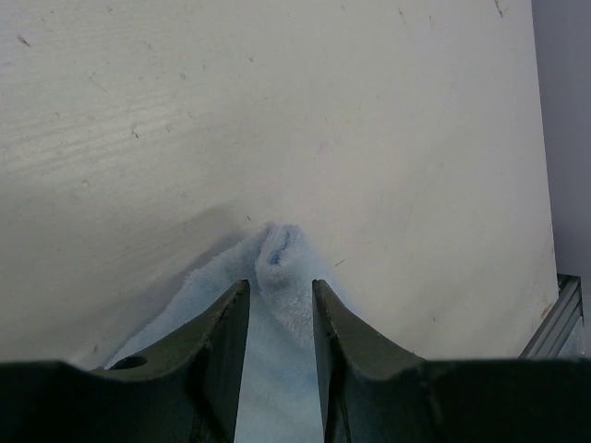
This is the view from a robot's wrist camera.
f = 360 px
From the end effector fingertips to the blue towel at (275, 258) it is six centimetres.
